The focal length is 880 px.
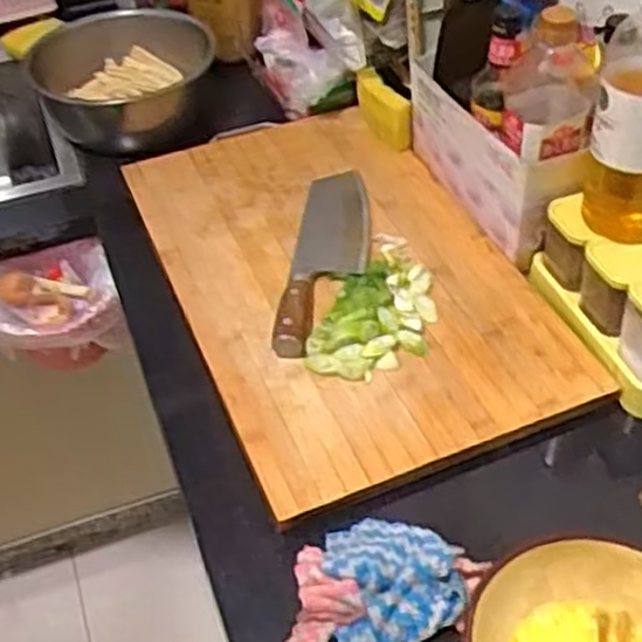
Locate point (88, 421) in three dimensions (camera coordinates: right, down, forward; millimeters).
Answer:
(-336, 145, 1279)

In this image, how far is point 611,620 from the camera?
24.85 inches

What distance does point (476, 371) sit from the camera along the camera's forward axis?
31.59 inches

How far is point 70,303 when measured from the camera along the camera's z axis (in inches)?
40.19

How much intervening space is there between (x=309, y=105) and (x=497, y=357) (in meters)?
0.42

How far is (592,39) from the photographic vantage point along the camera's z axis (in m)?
0.90

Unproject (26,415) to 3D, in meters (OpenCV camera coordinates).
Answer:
(-0.419, 0.134, 1.257)

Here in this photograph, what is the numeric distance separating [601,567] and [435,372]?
0.23 meters

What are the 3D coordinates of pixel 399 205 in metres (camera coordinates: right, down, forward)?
(0.086, -0.127, 0.961)

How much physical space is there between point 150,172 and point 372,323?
36.9 centimetres

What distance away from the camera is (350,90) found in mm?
1050

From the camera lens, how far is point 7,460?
130.8cm

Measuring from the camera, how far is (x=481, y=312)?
2.823ft

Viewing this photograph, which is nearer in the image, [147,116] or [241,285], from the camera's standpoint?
[241,285]

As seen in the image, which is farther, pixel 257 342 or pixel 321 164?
pixel 321 164

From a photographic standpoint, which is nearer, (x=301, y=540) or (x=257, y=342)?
(x=301, y=540)

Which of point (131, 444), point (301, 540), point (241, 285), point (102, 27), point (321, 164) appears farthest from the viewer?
point (131, 444)

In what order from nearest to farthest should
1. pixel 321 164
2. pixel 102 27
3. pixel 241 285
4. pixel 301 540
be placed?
1. pixel 301 540
2. pixel 241 285
3. pixel 321 164
4. pixel 102 27

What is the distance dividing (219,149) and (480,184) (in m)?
0.33

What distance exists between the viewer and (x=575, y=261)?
0.87m

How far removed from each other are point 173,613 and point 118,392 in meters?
0.44

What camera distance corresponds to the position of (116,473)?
53.05 inches

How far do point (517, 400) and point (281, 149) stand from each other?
0.45m
